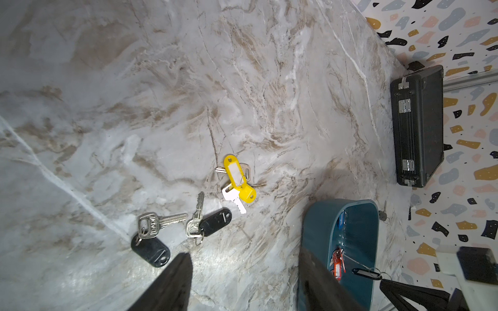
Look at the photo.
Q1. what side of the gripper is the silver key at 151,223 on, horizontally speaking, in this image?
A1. left

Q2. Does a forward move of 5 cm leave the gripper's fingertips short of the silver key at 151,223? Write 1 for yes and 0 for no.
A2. 1

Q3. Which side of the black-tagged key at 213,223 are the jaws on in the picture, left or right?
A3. right

